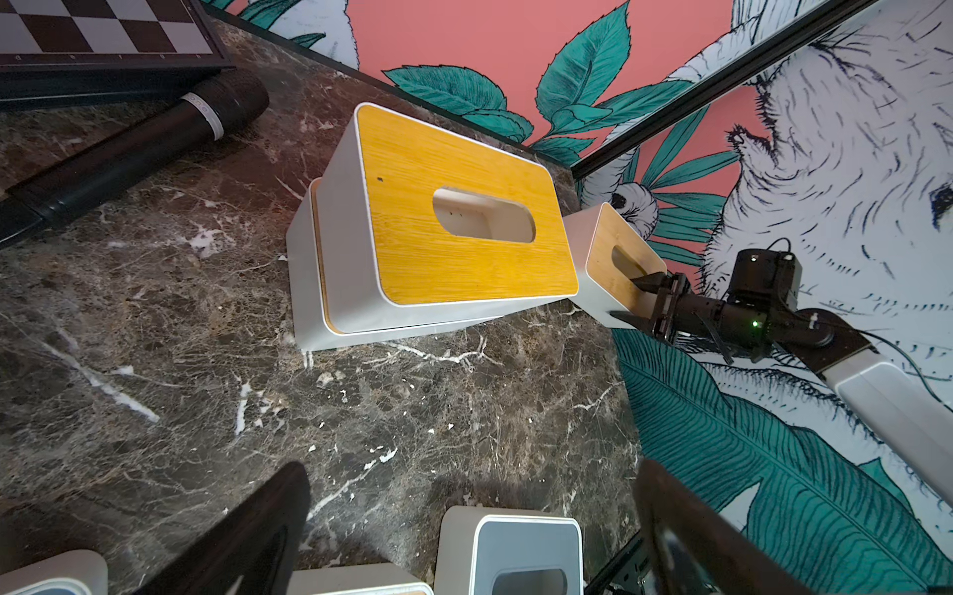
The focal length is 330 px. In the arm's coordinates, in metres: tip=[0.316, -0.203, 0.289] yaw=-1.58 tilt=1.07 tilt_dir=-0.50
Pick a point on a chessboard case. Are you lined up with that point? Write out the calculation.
Chessboard case: at (81, 50)
Spot straight below the gripper: (261, 456)
Gap right in the image ≈ -0.187 m
Gap up in the image ≈ 0.263 m
Image right, in the arm's axes = (cos(yaw), sin(yaw)) = (cos(-1.58), sin(-1.58)) = (-0.009, -1.000)
Image up, in the arm's axes = (-sin(yaw), cos(yaw)) = (1.000, -0.009)
Move = gap right × image right + gap up × image up = -0.187 × (-0.009, -1.000) + 0.263 × (1.000, -0.009) = (0.265, 0.185) m
New position = tip + move = (0.316, -0.203) + (0.265, 0.185) = (0.581, -0.018) m
Length of the move = √(0.265² + 0.185²) = 0.323 m
Lined up (within 0.02 m)? 0.323 ≥ 0.02, so no
